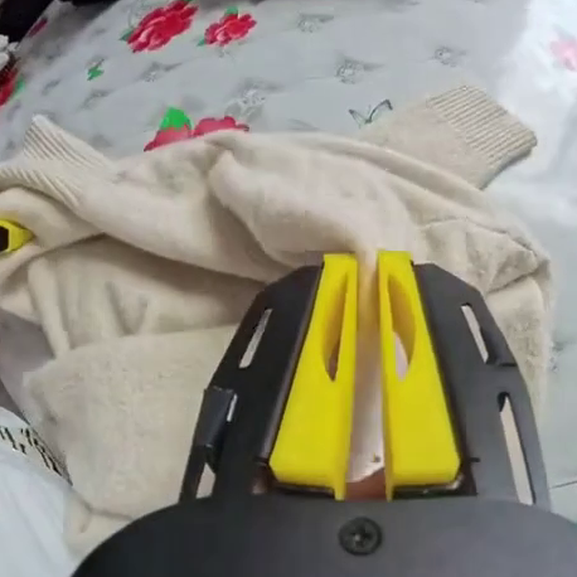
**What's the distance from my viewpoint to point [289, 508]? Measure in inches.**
Approx. 2.0 inches.

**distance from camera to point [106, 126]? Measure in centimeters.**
Approx. 49.7 centimeters.

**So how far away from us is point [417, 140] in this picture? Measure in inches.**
Approx. 12.6 inches.

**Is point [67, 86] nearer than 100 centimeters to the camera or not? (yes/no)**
Yes.

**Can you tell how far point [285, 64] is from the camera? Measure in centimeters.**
Approx. 41.9 centimeters.

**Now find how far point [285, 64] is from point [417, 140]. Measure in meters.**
Approx. 0.228 meters.

